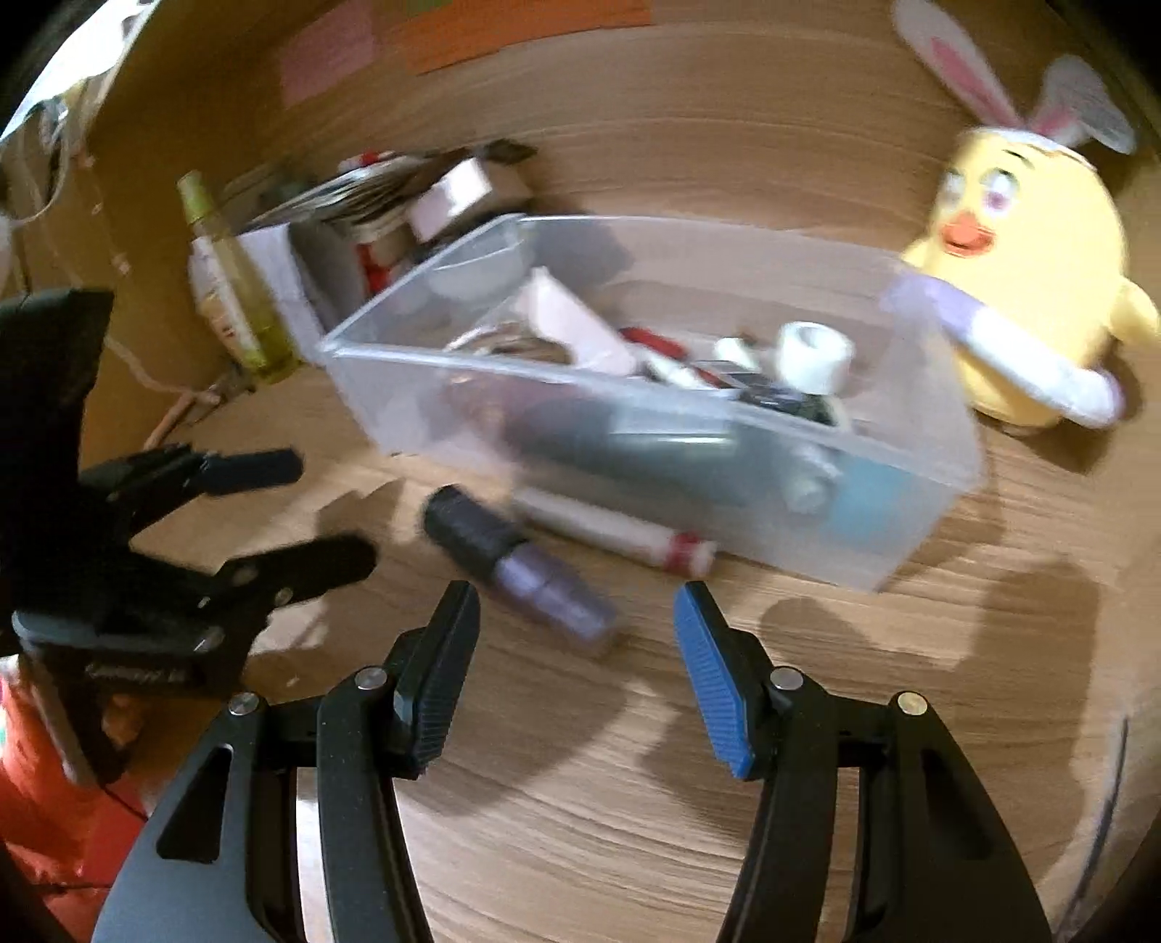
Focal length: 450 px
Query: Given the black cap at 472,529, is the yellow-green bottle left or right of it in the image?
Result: left
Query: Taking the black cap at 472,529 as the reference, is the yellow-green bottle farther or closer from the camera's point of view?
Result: farther
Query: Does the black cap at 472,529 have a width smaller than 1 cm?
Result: No.
